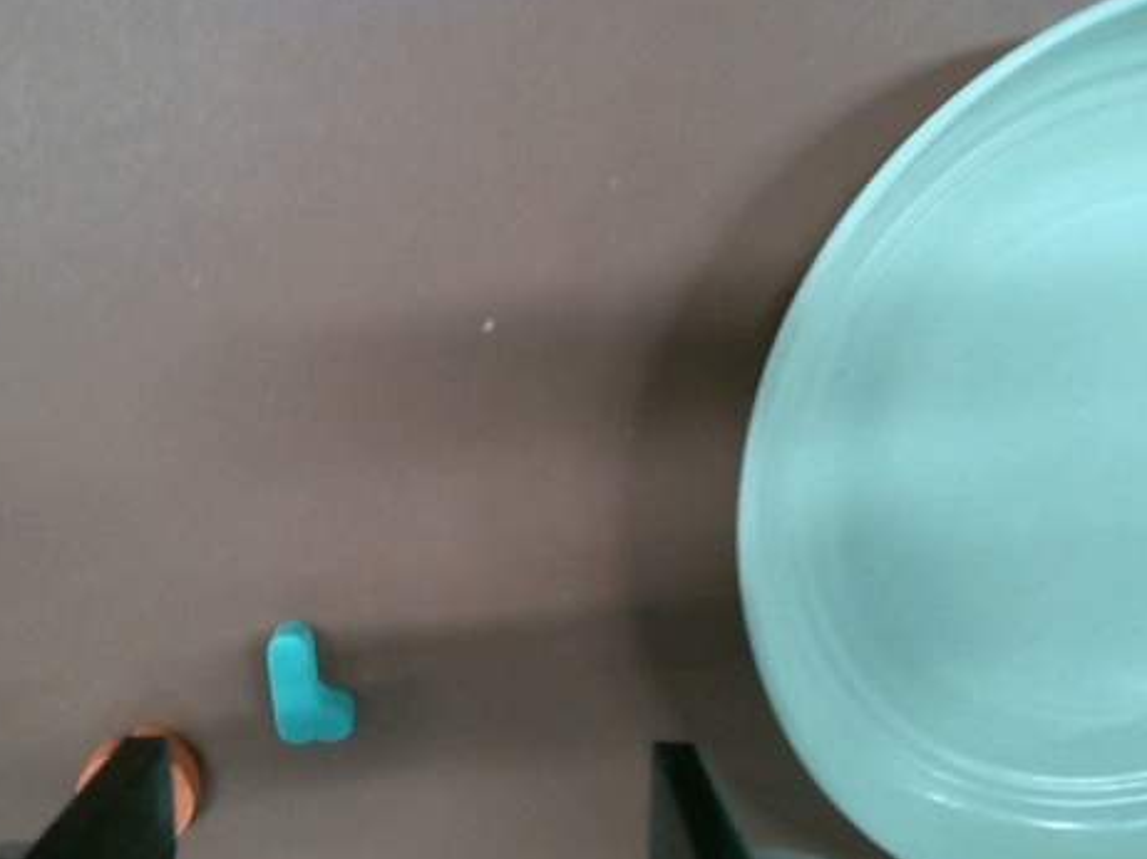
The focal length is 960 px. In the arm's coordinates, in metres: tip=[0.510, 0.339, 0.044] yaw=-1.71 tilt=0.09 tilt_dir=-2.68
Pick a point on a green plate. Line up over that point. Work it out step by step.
Green plate: at (1009, 460)
Going straight down, the gripper lands at: (421, 653)
Gap right in the image ≈ 0.127 m
Gap up in the image ≈ 0.042 m
Image right, in the arm's axes = (cos(yaw), sin(yaw)) = (cos(-1.71), sin(-1.71)) = (-0.139, -0.990)
Image up, in the arm's axes = (-sin(yaw), cos(yaw)) = (0.990, -0.139)
Move = gap right × image right + gap up × image up = 0.127 × (-0.139, -0.990) + 0.042 × (0.990, -0.139) = (0.024, -0.132) m
Goal = tip + move = (0.510, 0.339) + (0.024, -0.132) = (0.534, 0.207) m
Distance to move = √(0.024² + (-0.132)²) = 0.134 m
Lined up before the move (within 0.02 m)? 0.134 ≥ 0.02, so no
